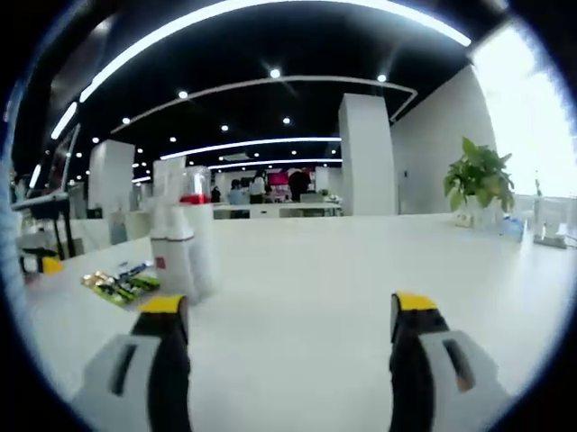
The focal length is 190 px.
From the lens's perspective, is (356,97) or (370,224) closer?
(370,224)

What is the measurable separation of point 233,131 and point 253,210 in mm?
2846

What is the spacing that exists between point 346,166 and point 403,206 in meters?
1.380

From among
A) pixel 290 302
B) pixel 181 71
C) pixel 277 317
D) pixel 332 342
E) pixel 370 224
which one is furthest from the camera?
pixel 181 71

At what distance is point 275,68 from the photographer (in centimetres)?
207.7

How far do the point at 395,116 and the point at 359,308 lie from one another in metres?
4.002

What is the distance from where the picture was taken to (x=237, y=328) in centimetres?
15.6

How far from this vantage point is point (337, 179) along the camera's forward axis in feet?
15.615

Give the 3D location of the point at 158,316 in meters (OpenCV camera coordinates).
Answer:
(-0.066, 0.051, 0.067)

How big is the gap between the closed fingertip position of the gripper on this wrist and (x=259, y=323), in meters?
0.081

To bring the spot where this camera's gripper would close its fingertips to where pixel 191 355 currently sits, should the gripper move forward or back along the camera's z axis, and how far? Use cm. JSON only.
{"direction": "back", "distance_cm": 2.0}

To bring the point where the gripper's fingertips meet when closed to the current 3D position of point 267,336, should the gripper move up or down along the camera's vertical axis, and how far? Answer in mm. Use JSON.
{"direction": "down", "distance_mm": 57}

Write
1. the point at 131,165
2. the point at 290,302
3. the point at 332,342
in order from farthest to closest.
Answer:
the point at 131,165, the point at 290,302, the point at 332,342

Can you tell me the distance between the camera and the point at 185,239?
18.4 centimetres

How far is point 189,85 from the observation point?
220.3 cm

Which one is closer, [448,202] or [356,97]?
[448,202]

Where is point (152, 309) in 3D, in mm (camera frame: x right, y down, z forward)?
(-72, 50, 71)

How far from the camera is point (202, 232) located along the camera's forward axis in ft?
0.717

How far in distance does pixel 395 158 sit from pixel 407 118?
90.6 cm

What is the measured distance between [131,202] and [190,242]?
421.2 cm

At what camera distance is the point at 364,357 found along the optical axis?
109mm

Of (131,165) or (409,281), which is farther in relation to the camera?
(131,165)

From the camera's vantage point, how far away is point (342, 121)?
2882mm

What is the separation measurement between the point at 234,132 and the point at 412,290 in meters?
4.948

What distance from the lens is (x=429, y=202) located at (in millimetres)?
2277

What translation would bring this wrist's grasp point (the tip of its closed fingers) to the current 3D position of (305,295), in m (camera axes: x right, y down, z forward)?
(0.008, 0.048, 0.097)

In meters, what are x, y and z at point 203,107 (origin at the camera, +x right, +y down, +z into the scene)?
(-1.732, -2.145, 3.046)
